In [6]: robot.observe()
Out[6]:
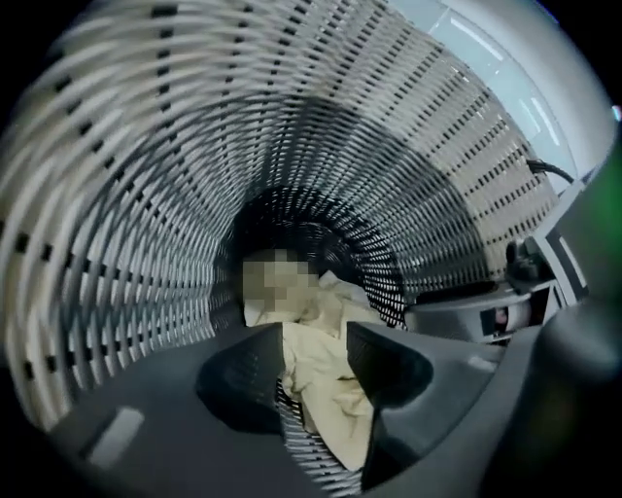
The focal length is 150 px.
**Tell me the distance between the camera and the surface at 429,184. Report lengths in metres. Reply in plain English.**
Looks like 0.17m.

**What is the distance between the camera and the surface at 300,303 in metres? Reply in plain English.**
I'd say 0.24m.

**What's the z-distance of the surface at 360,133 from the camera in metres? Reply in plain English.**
Approximately 0.15m.

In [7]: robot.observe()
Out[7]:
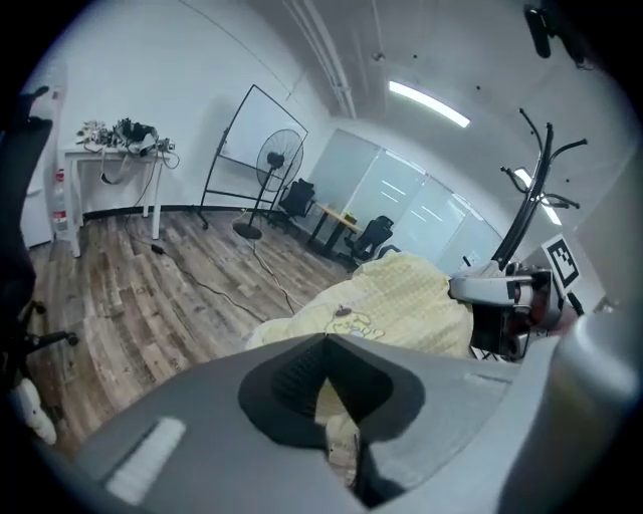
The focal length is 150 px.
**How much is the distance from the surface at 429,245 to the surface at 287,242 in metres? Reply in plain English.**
Approximately 2.63m.

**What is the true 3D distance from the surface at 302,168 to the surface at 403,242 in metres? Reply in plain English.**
I'd say 2.52m.

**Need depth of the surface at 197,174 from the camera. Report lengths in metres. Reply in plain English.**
The surface at 197,174 sits about 1.40m away.

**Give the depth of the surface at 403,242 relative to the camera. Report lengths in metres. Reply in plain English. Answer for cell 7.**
About 2.74m.

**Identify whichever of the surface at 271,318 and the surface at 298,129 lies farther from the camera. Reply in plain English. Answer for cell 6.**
The surface at 271,318, it's more distant.

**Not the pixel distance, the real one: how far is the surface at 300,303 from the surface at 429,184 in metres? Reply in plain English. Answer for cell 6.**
Just about 0.28m.

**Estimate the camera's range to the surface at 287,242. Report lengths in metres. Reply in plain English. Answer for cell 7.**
Its depth is about 2.37m.

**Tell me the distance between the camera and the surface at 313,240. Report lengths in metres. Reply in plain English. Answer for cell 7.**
Roughly 3.10m.

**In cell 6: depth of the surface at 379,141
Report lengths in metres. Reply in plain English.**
Roughly 0.16m from the viewpoint.

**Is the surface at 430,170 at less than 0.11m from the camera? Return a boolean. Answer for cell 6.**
False

